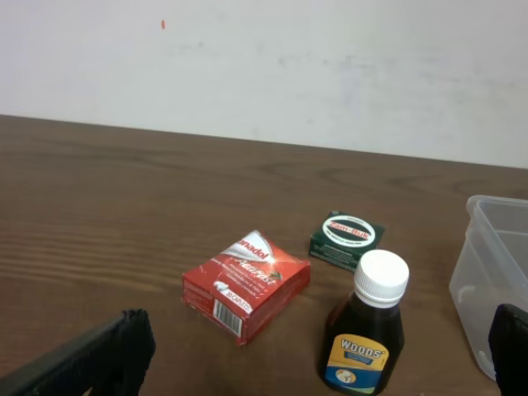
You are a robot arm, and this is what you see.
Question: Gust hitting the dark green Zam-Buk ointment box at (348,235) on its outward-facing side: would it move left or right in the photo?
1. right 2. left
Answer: 2.

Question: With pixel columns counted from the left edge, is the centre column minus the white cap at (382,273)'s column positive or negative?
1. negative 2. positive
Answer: 1.

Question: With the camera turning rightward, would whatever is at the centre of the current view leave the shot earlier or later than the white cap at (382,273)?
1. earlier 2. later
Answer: 1.

